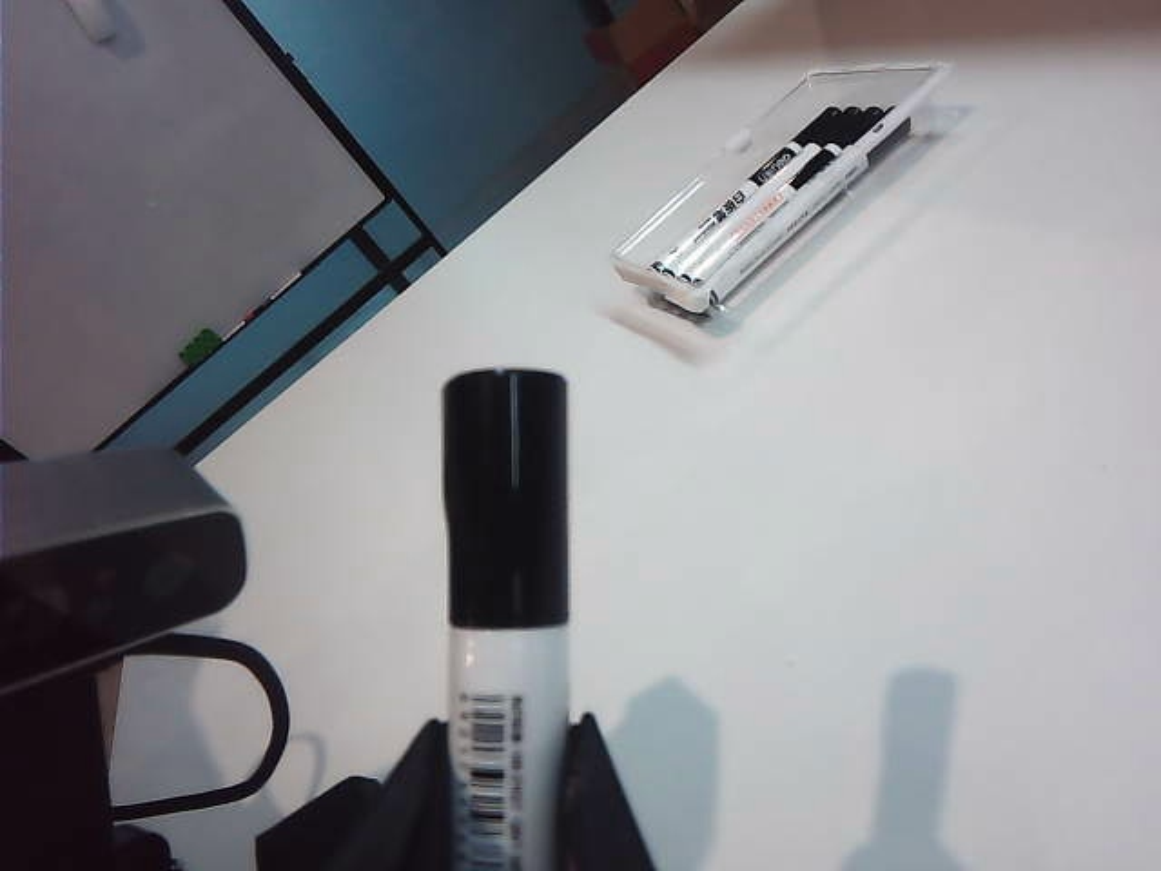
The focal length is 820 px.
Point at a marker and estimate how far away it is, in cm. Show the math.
Pixel: (505, 499)
Edge pixels: (451, 621), (567, 619)
Apparent size = sqrt((567 - 451)^2 + (621 - 619)^2) = 116 px
Actual size ≈ 1.4 cm
Distance from the camera = focal length * actual size / apparent size = 820 * 1.4 / 116 = 9.9 cm
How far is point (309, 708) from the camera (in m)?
0.36
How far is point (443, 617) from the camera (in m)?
0.36
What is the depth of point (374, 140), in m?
2.77
